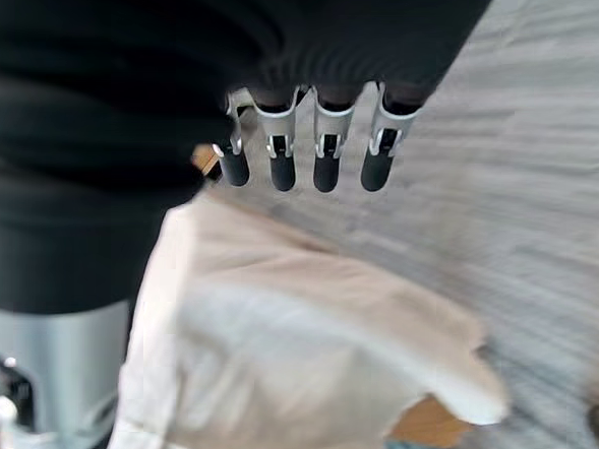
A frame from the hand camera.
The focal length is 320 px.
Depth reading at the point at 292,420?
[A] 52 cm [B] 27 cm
[B]
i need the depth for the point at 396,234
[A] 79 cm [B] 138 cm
[A]
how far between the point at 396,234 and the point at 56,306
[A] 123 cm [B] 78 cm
[B]
